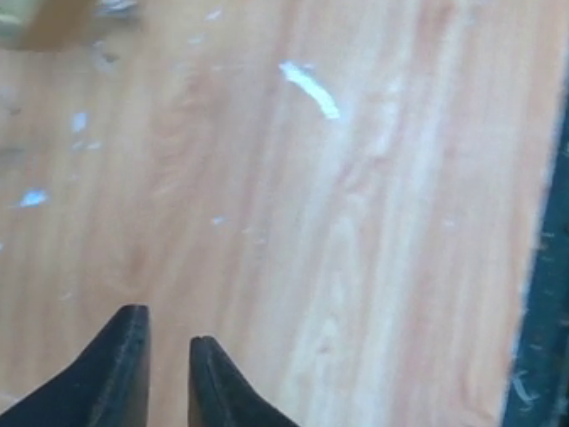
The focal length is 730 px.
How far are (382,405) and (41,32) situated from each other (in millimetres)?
212

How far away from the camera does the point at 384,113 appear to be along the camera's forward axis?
34.3 centimetres

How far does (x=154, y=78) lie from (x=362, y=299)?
138 mm

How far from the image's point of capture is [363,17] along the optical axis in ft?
1.14

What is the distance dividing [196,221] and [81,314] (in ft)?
0.22

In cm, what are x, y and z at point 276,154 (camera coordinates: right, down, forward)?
(-0.5, -2.6, 33.7)

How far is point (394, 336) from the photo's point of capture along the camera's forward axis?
0.33 m

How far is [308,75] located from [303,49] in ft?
0.04

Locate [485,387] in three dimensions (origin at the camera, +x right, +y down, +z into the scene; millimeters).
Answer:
(86, 76, 334)

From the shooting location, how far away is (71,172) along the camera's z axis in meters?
0.33

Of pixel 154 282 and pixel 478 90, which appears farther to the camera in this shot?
pixel 478 90

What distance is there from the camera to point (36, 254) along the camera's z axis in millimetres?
321

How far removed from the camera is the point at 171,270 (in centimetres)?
32.6

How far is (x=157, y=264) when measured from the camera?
1.070 feet

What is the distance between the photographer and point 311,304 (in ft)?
1.08

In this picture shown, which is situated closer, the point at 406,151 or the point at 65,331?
the point at 65,331

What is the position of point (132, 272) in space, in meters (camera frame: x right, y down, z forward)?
(-0.069, 0.027, 0.325)

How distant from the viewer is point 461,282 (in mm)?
338

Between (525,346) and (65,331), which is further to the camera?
(525,346)

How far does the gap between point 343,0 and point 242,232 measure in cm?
11.6

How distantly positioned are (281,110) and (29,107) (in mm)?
116
